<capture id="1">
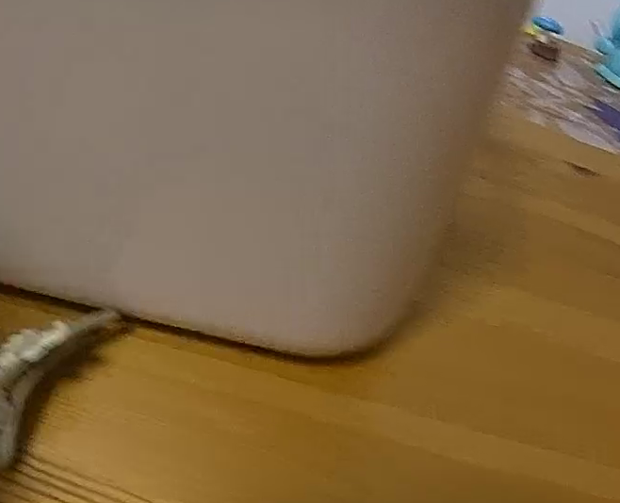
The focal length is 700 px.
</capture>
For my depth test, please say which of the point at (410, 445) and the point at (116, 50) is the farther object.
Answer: point at (410, 445)
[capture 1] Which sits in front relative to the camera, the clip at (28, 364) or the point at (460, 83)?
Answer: point at (460, 83)
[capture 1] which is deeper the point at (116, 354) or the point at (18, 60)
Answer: point at (116, 354)
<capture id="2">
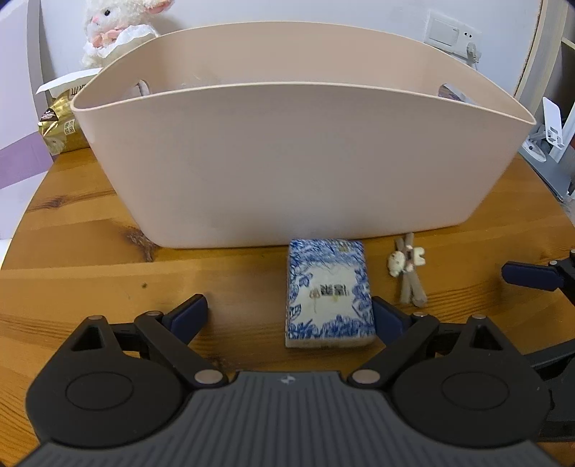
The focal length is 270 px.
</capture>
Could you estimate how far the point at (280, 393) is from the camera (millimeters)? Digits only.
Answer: 54
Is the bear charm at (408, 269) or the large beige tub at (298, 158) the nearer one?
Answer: large beige tub
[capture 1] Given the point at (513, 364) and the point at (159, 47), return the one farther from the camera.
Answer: point at (513, 364)
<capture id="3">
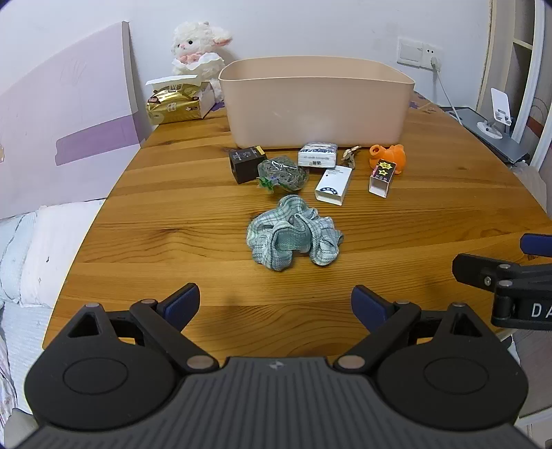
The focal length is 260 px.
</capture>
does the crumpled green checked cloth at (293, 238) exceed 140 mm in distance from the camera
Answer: Yes.
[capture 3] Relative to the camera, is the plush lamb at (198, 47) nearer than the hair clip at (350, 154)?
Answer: No.
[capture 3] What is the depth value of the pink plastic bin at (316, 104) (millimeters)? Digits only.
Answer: 319
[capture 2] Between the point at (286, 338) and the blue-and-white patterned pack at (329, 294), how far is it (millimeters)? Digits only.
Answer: 33
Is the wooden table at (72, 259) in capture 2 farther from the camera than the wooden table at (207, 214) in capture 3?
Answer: No.
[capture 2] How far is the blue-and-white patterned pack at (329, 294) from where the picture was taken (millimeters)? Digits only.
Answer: 142
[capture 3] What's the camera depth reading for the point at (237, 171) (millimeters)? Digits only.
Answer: 320
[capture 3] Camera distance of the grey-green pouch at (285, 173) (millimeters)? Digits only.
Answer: 296
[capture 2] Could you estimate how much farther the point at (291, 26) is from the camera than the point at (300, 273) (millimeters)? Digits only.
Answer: 66
